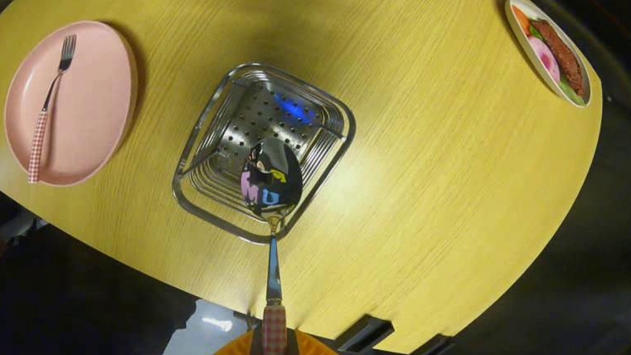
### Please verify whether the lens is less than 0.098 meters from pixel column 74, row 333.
No

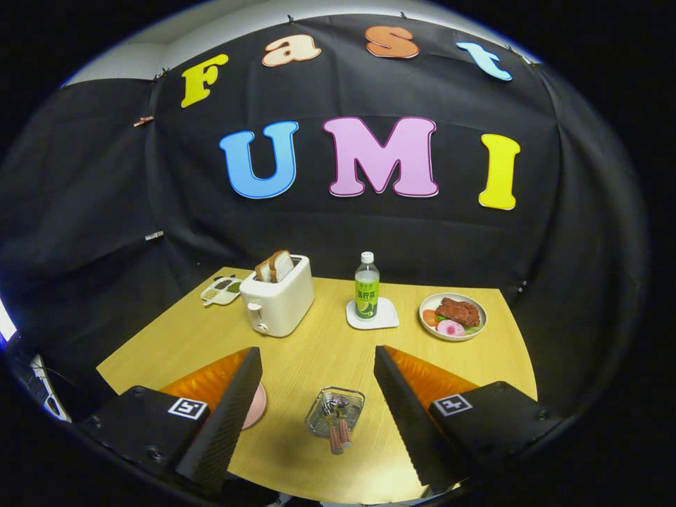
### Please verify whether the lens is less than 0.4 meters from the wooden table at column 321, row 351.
No

